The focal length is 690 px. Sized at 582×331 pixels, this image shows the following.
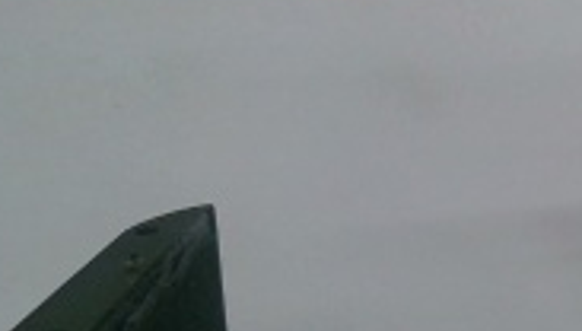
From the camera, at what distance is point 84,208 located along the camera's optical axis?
247 mm

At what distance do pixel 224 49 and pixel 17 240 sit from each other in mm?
135

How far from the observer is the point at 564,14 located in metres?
0.365

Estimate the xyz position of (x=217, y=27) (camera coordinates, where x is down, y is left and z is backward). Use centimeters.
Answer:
(-6.5, 3.2, -34.8)

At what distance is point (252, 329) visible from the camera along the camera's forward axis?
20.3 centimetres

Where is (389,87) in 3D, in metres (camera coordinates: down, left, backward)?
(-0.034, -0.044, -0.307)

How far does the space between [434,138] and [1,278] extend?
0.521 ft

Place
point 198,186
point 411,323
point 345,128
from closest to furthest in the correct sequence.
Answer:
1. point 411,323
2. point 198,186
3. point 345,128

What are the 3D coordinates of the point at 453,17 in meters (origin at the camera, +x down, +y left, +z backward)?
(-0.077, -0.085, -0.360)

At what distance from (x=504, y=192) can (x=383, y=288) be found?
68 millimetres

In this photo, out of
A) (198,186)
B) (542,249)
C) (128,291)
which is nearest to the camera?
(128,291)

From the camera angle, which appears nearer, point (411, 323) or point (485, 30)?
point (411, 323)

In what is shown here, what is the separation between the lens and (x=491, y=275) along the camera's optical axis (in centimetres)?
21.6

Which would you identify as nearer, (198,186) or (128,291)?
(128,291)

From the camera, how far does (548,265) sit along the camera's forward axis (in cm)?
21.9

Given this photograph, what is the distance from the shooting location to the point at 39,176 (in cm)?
26.1

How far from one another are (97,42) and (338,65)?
0.351ft

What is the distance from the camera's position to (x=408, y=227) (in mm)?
236

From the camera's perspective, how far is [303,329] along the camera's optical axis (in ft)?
0.665

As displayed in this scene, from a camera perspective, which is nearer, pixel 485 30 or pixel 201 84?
pixel 201 84

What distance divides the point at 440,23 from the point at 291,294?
195 millimetres

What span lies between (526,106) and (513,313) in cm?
12.2

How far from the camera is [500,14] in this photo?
1.192ft
